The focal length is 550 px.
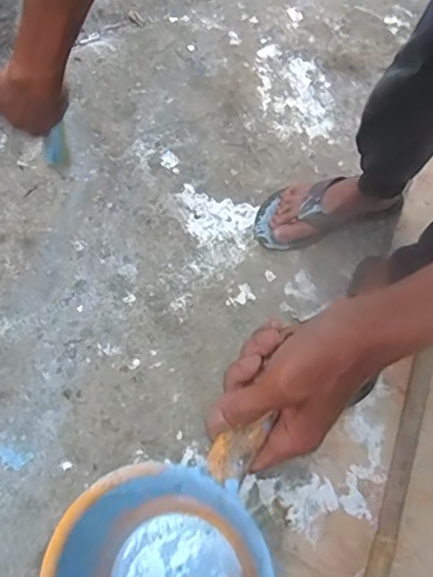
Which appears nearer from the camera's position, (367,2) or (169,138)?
(169,138)

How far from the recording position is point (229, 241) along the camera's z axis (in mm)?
959

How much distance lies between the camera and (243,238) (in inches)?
37.89

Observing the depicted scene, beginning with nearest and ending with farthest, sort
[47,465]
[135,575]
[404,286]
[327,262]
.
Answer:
1. [404,286]
2. [135,575]
3. [47,465]
4. [327,262]

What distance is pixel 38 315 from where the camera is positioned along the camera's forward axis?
2.848 feet

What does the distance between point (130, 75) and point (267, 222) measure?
15.79 inches

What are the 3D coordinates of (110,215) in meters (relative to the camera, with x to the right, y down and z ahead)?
(-0.187, -0.130, 0.940)

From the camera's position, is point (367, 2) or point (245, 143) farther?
point (367, 2)

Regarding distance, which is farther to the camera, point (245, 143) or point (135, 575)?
point (245, 143)

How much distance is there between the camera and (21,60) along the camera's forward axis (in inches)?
18.15

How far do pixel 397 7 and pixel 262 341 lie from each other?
1.074 metres

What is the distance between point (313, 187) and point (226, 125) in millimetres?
207

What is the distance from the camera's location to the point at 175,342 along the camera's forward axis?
0.891 meters

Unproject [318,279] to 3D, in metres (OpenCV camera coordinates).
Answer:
(0.167, -0.020, 0.963)

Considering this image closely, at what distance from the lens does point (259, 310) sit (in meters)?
0.928

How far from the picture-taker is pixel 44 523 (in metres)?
0.785

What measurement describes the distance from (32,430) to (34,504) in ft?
0.320

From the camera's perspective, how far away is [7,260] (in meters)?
0.885

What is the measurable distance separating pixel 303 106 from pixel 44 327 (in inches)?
25.53

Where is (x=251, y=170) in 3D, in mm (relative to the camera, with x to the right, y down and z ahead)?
(62, -222, 1014)

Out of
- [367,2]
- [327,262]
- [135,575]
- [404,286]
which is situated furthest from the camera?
[367,2]

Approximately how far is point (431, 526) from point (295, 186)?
555 millimetres

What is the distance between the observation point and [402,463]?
897 millimetres
